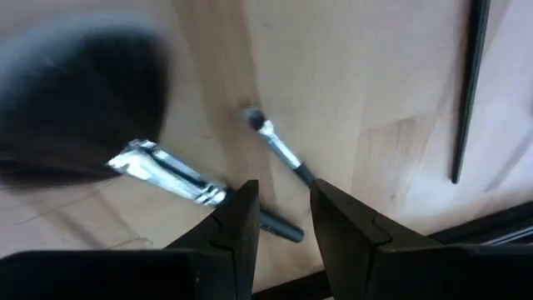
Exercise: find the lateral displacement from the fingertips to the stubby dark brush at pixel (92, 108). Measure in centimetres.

left by 6.9 centimetres

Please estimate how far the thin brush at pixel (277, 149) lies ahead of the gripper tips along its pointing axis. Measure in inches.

0.9 inches

